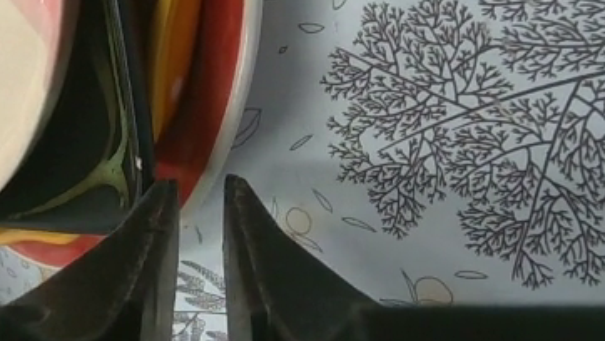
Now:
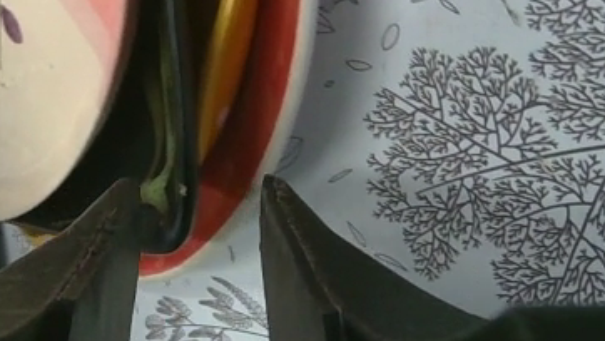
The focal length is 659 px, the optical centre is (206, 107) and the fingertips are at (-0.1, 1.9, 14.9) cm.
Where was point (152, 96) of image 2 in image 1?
[102, 72]
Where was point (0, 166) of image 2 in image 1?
out of view
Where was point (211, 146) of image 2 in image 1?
[165, 124]
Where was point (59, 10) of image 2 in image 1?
out of view
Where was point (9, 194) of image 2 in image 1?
out of view
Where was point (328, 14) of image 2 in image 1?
out of view
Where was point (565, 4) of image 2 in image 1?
out of view
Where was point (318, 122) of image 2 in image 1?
[274, 90]
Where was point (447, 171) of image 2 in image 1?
[407, 125]
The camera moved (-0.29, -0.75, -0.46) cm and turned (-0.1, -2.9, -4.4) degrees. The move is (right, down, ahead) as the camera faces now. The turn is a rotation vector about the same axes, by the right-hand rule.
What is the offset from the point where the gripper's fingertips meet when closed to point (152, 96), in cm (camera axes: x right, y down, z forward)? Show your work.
Match in image 1: (102, 72)
Lens distortion: small
Without the rotation = (102, 72) rotated by (0.1, 2.9, 4.4) degrees = (139, 65)
Shift in y = 65 - 96 = -31 px
Pixels from centre = 65 - 107 = -42 px
Depth = (focal length * move down - pixels from centre * move ahead) / shift = (659 * (-0.75) - (-42) * (-0.46)) / (-31) = (-494.25 - 19.32) / (-31) = -513.57 / (-31) = 16.6 cm
Right of the camera = (x - centre x) * depth / focal length = (152 - 206) * 16.6 / 659 = -1.4 cm
Down from the camera = (y - centre y) * depth / focal length = (96 - 107) * 16.6 / 659 = -0.3 cm
From the fingertips = (right, down, depth) - fingertips = (-1.4, -0.3, 16.6) - (-0.1, 1.9, 14.9) = (-1.3, -2.2, 1.7) cm
If I closed now, would that point be between the fingertips? no
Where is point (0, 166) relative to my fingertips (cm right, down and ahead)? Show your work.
Match in image 1: out of view, so can't triangulate
Depth ≈ 20.7 cm
Right of the camera = (x - centre x) * depth / focal length = (0 - 206) * 20.7 / 659 = -6.5 cm
Down from the camera = (y - centre y) * depth / focal length = (166 - 107) * 20.7 / 659 = 1.9 cm
From the fingertips = (right, down, depth) - fingertips = (-6.5, 1.9, 20.7) - (-0.1, 1.9, 14.9) = (-6.4, 0.0, 5.8) cm
If I closed now, would that point be between the fingertips? no
